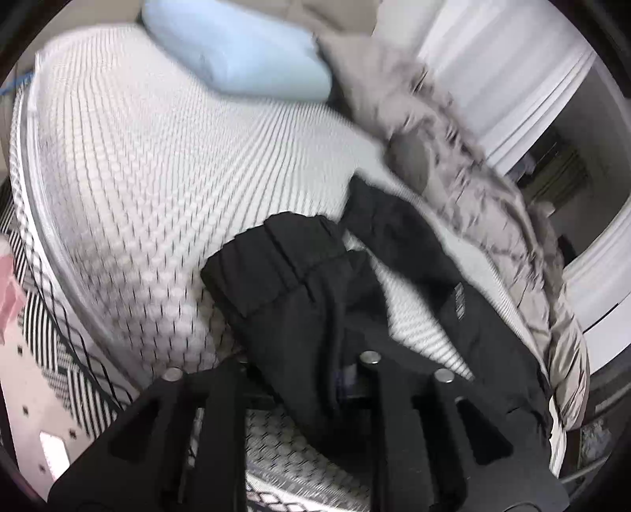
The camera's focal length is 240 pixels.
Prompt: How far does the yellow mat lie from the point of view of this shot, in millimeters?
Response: The camera can't see the yellow mat from here.

Prompt: From where this photo was taken, how far away is the light blue pillow, in millimeters?
Response: Roughly 279 millimeters from the viewpoint.

